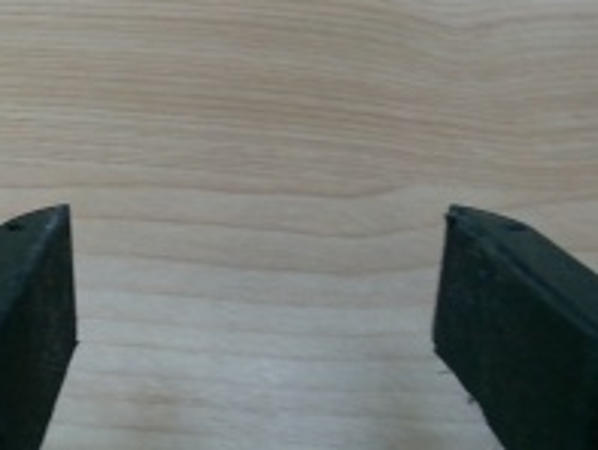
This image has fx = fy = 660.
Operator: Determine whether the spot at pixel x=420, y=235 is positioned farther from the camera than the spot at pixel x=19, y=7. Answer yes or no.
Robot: no
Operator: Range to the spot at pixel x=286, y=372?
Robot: 13.2 centimeters
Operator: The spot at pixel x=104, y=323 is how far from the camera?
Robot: 13.5 centimeters
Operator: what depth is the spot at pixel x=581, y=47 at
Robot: 17.1 centimeters
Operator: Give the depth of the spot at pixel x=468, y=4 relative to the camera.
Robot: 17.7 centimeters
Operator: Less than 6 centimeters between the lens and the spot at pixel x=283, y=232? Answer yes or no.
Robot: no
